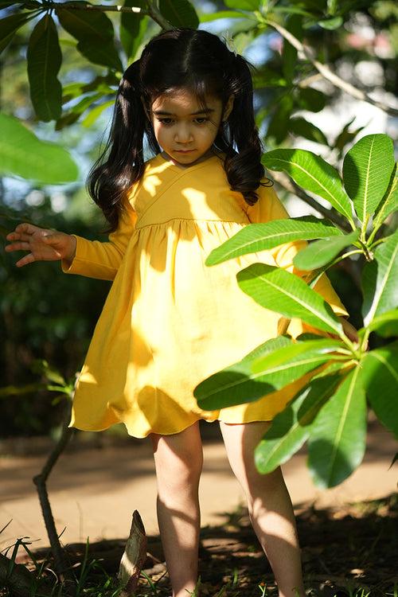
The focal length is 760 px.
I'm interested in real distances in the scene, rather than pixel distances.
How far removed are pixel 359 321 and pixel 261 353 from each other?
447cm

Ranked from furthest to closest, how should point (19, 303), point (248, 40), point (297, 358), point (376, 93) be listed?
point (376, 93) → point (19, 303) → point (248, 40) → point (297, 358)

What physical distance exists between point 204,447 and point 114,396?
3.00 metres

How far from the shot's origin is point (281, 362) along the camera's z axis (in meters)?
1.16

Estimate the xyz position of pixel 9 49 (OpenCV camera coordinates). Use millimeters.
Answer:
(-1503, -1970, 6020)

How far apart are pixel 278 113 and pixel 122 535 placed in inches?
62.2

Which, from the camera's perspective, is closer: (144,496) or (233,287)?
(233,287)

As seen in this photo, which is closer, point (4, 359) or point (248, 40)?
point (248, 40)

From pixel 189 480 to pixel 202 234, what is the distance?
0.59 m

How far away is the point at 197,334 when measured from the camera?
1762mm

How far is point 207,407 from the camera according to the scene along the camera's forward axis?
48.1 inches

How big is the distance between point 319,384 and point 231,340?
0.55 meters

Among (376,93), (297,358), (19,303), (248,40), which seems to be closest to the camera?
(297,358)

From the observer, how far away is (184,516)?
1.79 m

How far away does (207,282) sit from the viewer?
1.79 m

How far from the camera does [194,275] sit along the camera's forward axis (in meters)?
1.79

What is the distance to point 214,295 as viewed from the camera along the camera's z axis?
1.78 meters

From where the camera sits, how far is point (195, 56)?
5.99ft

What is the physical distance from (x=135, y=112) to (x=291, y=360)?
1.06 meters

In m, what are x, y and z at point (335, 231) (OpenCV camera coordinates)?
(0.25, -0.12, 1.39)

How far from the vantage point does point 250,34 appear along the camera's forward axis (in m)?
2.43

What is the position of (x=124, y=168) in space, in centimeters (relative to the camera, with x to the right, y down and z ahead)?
(-20, -34, 200)

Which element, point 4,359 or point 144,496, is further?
point 4,359
